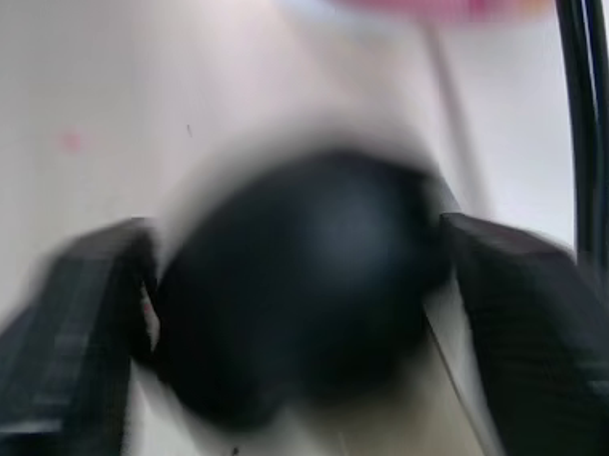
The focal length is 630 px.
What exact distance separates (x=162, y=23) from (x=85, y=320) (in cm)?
17.7

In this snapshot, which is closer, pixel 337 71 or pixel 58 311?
pixel 58 311

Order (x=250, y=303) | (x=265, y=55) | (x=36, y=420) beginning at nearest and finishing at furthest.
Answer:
(x=36, y=420) → (x=250, y=303) → (x=265, y=55)

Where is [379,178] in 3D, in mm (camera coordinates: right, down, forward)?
(11, -7, 94)

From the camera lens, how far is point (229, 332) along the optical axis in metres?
0.084

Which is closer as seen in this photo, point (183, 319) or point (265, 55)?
point (183, 319)

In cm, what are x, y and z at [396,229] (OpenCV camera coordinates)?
(1.3, 0.0, 8.9)

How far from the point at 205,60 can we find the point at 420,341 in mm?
158

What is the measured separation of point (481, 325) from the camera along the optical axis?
0.086m

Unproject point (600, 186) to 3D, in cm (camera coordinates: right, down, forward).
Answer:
(5.6, -0.8, 12.5)

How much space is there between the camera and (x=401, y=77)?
26.6cm

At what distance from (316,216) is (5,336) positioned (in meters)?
0.042

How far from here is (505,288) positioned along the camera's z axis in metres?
0.079

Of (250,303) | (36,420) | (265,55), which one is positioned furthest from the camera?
(265,55)

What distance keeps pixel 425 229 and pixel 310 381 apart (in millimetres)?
27

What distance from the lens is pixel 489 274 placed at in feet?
0.275

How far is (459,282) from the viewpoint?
9.4 cm

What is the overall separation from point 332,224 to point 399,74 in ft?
0.637

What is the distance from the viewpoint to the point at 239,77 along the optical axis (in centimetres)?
22.9

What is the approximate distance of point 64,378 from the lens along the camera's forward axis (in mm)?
59

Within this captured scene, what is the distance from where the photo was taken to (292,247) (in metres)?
0.085

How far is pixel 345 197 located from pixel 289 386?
0.088ft

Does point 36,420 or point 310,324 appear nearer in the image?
point 36,420
